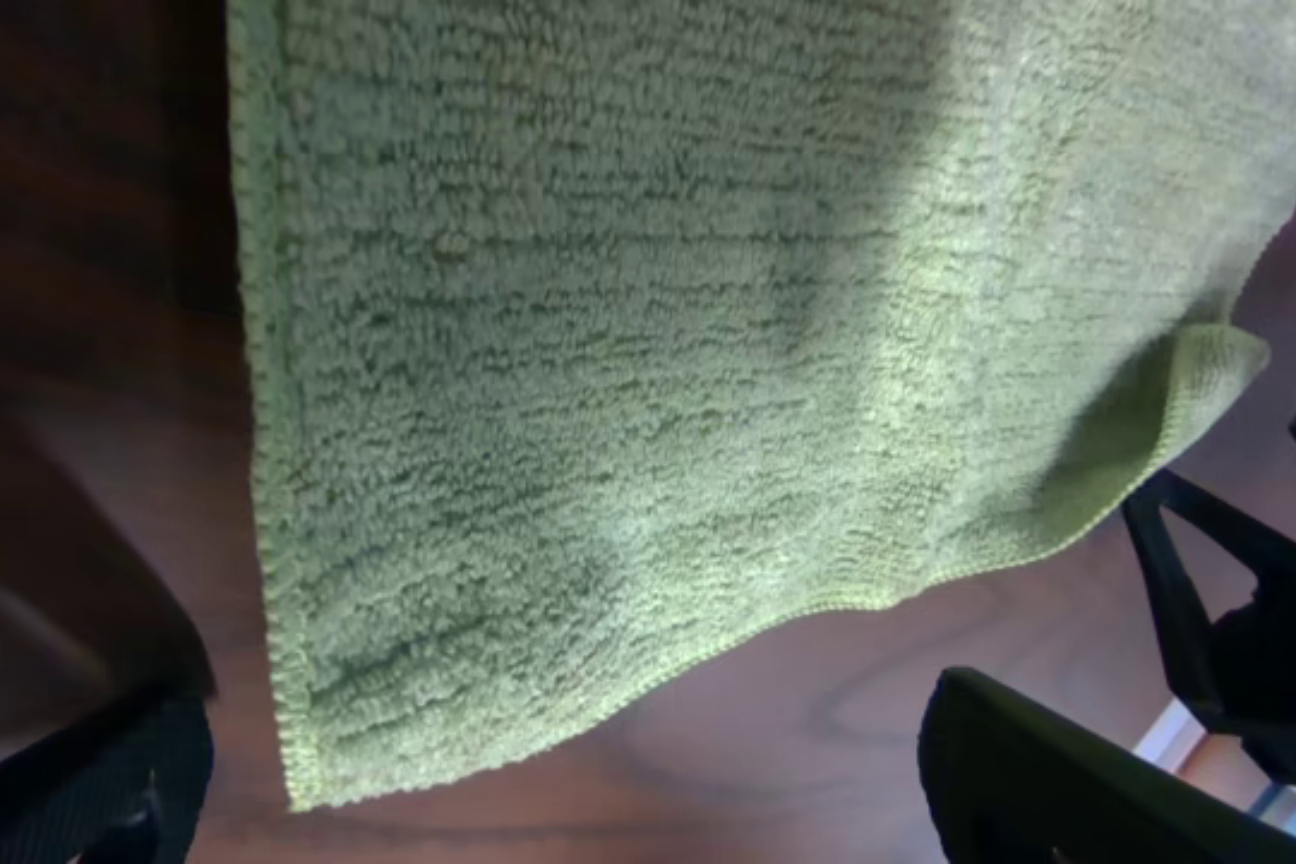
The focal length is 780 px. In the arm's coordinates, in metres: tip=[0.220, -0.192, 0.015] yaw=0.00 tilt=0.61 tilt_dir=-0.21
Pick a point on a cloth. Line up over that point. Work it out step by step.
Cloth: pixel (740, 284)
Going straight down, the gripper lands at: (477, 625)
Offset right in the image ≈ 0.050 m
Offset up in the image ≈ 0.036 m
Image right, in the arm's axes = (cos(yaw), sin(yaw)) = (cos(0.00), sin(0.00)) = (1.000, 0.000)
Image up, in the arm's axes = (-sin(yaw), cos(yaw)) = (0.000, 1.000)
Move = offset right · image right + offset up · image up = 0.050 · (1.000, 0.000) + 0.036 · (0.000, 1.000) = (0.050, 0.036) m
Target = tip + move = (0.220, -0.192) + (0.050, 0.036) = (0.270, -0.156) m
Length of the move = √(0.050² + 0.036²) = 0.062 m
Lined up before the move (within 0.02 m)? 0.062 ≥ 0.02, so no
